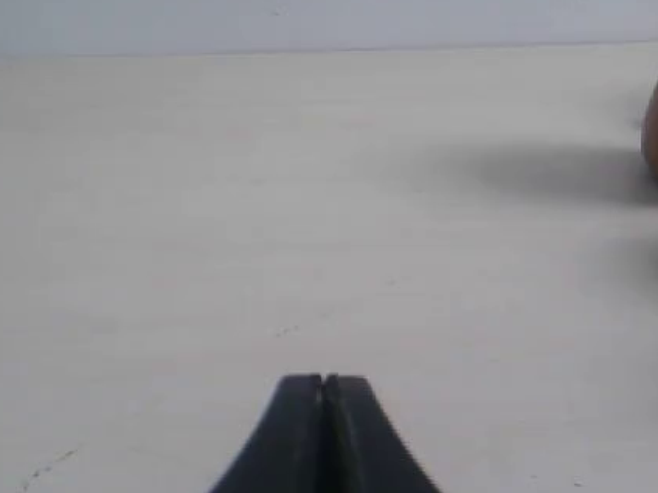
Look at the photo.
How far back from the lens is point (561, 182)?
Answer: about 48cm
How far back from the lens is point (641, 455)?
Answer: about 32cm
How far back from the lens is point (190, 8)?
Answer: about 63cm
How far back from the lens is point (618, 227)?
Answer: about 45cm
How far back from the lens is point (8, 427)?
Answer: about 34cm
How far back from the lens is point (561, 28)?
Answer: about 66cm
